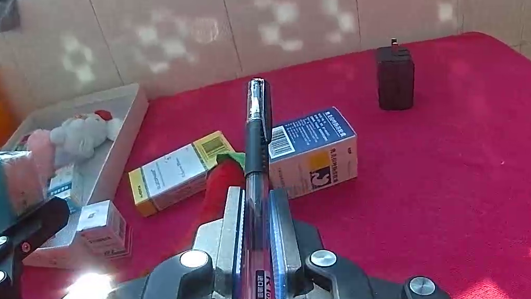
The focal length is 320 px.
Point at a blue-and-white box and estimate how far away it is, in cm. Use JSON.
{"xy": [313, 151], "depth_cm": 26.4}
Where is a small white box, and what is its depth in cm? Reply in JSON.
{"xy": [104, 229], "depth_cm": 24.5}
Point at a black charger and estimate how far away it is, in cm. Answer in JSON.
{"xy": [395, 85], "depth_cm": 33.7}
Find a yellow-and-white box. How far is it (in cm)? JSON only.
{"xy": [175, 180], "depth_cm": 31.3}
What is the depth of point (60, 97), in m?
0.509
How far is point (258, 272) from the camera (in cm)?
9.7
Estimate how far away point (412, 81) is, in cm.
32.9
